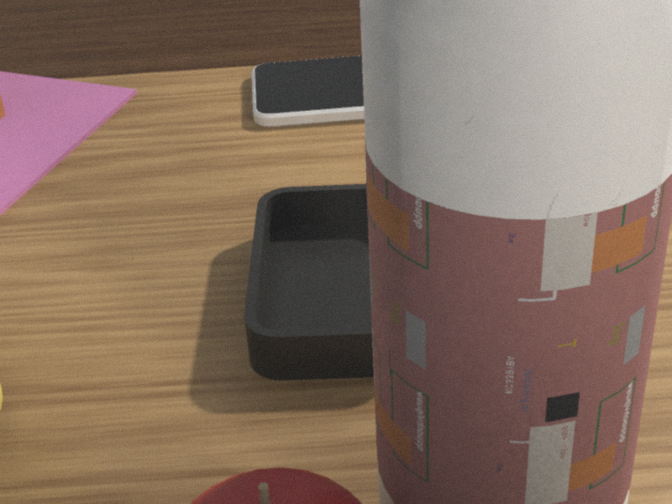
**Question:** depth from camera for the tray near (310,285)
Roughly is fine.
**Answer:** about 46 centimeters

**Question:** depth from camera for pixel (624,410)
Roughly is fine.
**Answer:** about 28 centimeters

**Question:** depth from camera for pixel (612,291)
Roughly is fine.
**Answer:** about 25 centimeters

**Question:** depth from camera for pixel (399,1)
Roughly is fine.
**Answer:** about 23 centimeters

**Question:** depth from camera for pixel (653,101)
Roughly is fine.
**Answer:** about 22 centimeters

